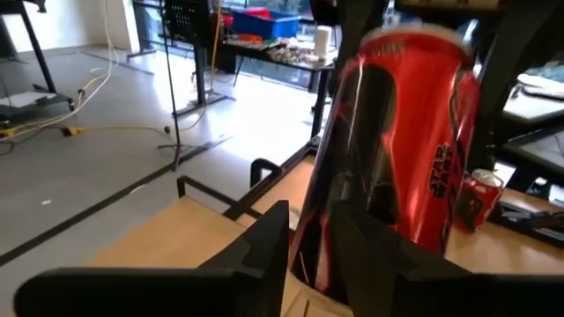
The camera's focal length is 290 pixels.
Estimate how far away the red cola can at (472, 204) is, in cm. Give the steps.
Actual size: about 11.5 cm
Endpoints: (461, 223), (492, 173)
Apparent size = sqrt((492 - 461)^2 + (223 - 173)^2) = 59 px
Distance = focal length * actual size / apparent size = 290 * 11.5 / 59 = 56.5 cm
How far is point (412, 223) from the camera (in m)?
0.101
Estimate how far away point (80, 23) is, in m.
4.085
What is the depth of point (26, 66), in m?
3.371
